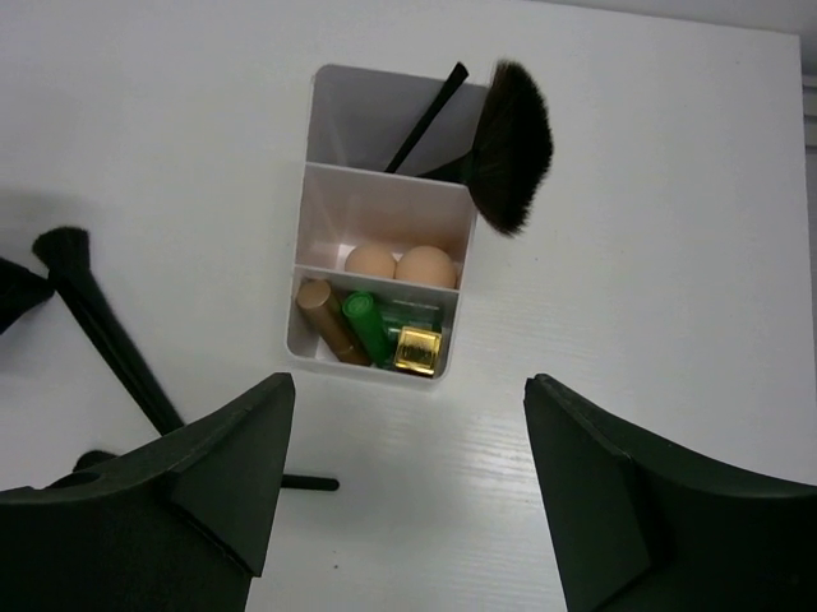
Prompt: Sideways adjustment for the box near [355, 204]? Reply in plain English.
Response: 3.3 cm to the left, more or less.

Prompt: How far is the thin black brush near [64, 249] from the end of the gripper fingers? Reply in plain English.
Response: About 34.4 cm.

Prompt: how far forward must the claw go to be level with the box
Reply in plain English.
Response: Roughly 16.2 cm.

